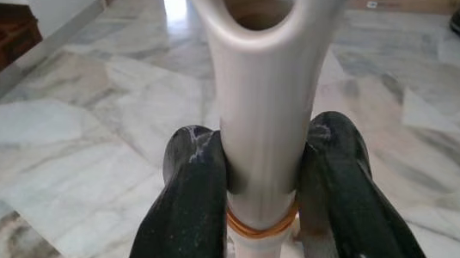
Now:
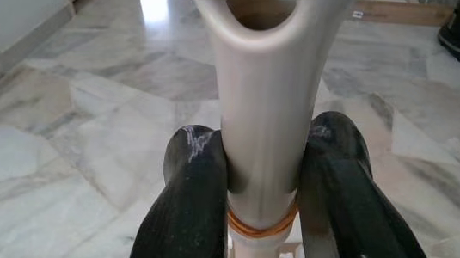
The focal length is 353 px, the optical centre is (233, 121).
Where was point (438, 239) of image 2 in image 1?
[443, 193]
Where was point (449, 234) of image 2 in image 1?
[453, 190]
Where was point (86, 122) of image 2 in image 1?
[122, 97]
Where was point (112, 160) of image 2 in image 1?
[147, 127]
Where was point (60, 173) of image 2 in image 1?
[102, 137]
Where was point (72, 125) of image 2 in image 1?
[110, 99]
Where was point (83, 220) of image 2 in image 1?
[125, 174]
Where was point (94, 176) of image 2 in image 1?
[132, 140]
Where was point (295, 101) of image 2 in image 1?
on the gripper
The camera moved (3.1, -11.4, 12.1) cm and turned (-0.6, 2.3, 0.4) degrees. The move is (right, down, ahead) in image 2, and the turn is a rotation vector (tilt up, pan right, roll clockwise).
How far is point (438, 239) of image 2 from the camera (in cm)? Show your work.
Match in image 1: (443, 193)
Lens distortion: small
Without the rotation = (443, 193) rotated by (0.6, -2.3, -0.4) degrees = (424, 186)
Disparity in y = 186 − 239 = -53 px
Pixels from centre = 186 − 121 = 65 px
Depth = (focal length × move down − pixels from centre × move ahead) ÷ disparity = (353 × (-11.4) − 65 × 12.1) ÷ (-53) = (-4024.2 − 786.5) ÷ (-53) = -4810.7 ÷ (-53) = 90.8 cm
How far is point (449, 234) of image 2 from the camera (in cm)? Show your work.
Match in image 1: (453, 190)
Lens distortion: small
Without the rotation = (453, 190) rotated by (0.6, -2.3, -0.4) degrees = (434, 183)
Disparity in y = 183 − 234 = -51 px
Pixels from centre = 183 − 121 = 62 px
Depth = (focal length × move down − pixels from centre × move ahead) ÷ disparity = (353 × (-11.4) − 62 × 12.1) ÷ (-51) = (-4024.2 − 750.2) ÷ (-51) = -4774.4 ÷ (-51) = 93.6 cm
